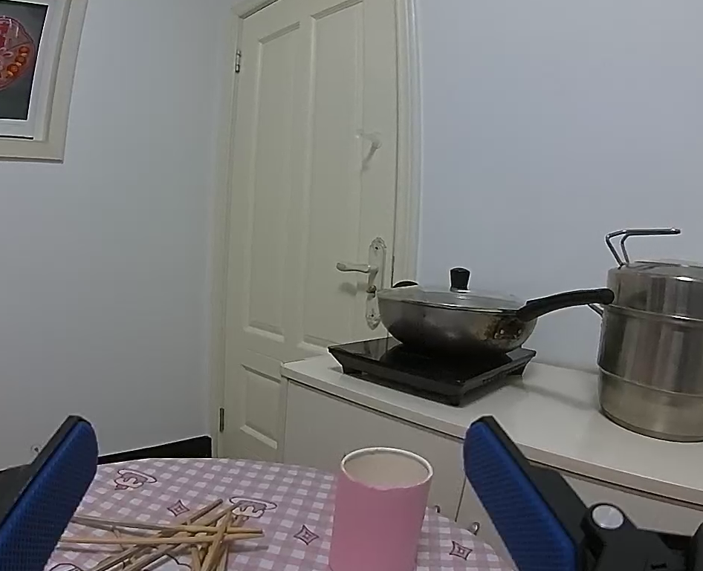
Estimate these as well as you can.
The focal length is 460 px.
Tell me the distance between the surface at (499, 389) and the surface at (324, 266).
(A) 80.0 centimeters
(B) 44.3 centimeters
A

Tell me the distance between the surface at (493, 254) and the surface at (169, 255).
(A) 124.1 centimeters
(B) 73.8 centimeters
A

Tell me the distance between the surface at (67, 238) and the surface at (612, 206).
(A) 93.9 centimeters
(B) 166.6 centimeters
B

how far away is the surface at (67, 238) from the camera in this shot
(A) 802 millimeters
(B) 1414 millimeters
B

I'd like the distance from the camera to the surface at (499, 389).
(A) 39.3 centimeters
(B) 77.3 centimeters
B

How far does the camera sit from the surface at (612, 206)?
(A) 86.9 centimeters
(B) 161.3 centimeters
A

